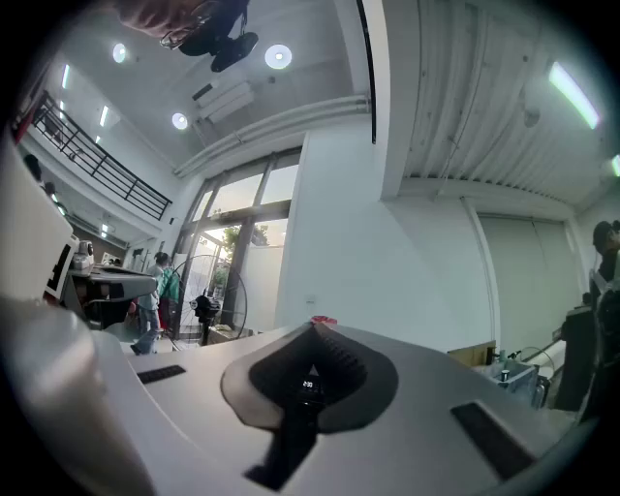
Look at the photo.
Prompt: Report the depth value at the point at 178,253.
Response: 3222 mm

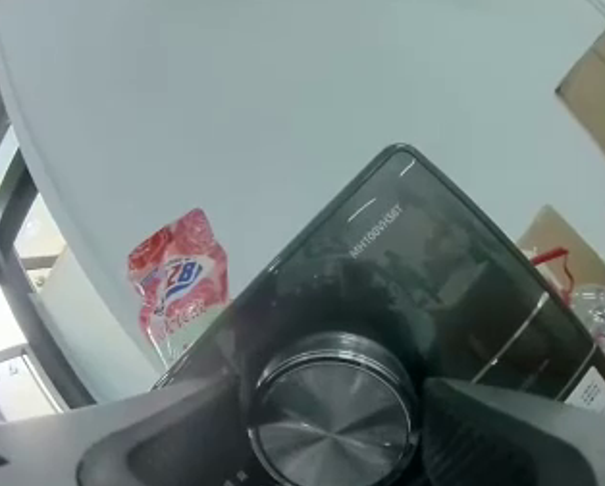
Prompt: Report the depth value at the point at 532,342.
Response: 101 mm

